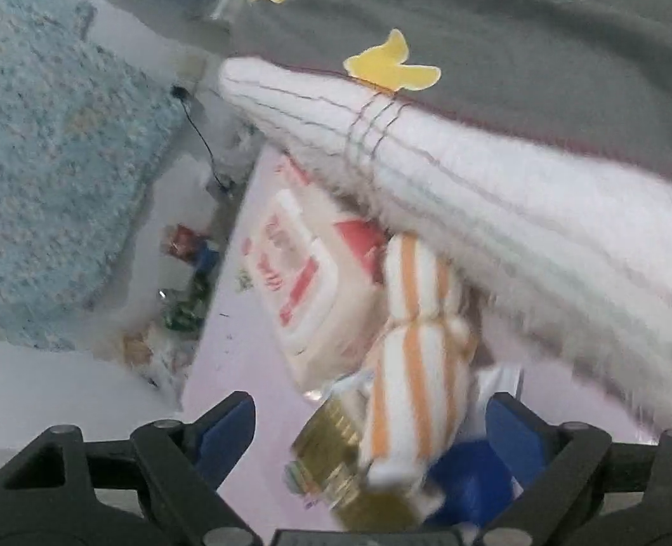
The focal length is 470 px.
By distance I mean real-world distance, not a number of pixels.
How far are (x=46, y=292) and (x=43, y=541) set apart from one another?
1954mm

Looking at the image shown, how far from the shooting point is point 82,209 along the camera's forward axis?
156.7 centimetres

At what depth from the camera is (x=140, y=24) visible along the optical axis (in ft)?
4.38

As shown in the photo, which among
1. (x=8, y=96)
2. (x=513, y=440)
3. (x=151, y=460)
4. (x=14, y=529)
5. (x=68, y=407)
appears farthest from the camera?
(x=68, y=407)

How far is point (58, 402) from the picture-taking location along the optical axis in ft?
5.31

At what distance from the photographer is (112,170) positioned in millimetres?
1540

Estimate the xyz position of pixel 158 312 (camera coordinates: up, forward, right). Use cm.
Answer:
(-15.6, 182.8, -72.8)

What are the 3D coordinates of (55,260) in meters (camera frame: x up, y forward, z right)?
(0.060, 1.606, -1.100)

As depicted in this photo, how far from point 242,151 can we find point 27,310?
1119 mm

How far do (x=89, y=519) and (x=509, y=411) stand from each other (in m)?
0.09

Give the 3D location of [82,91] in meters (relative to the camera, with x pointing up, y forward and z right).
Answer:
(0.636, 1.383, -0.889)

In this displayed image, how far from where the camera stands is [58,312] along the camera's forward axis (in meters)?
1.69

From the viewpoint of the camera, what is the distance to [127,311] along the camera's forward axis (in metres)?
1.81

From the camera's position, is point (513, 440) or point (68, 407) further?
point (68, 407)

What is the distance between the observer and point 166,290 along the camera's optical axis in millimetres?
1841

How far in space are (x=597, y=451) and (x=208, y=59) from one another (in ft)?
5.53

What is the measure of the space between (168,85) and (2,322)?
119.2cm

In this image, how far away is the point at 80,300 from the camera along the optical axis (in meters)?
1.70

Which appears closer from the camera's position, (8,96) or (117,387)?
(8,96)

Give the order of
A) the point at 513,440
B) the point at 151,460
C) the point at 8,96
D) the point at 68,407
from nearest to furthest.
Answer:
the point at 151,460, the point at 513,440, the point at 8,96, the point at 68,407

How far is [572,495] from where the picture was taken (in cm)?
6.1

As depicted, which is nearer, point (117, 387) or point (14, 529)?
point (14, 529)

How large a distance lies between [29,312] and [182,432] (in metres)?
2.00
